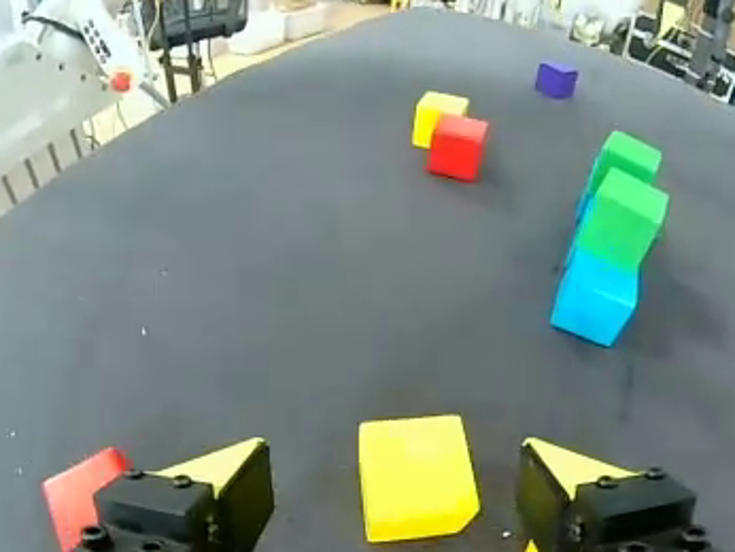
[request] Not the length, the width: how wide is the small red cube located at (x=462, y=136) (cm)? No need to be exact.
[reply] about 3cm
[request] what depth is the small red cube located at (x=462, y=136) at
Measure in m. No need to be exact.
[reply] about 0.25m
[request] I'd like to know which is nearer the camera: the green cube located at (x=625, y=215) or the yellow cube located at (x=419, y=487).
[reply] the yellow cube
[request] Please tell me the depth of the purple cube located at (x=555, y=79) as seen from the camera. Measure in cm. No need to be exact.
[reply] about 39cm
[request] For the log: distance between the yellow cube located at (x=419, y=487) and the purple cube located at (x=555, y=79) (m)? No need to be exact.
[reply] about 0.40m
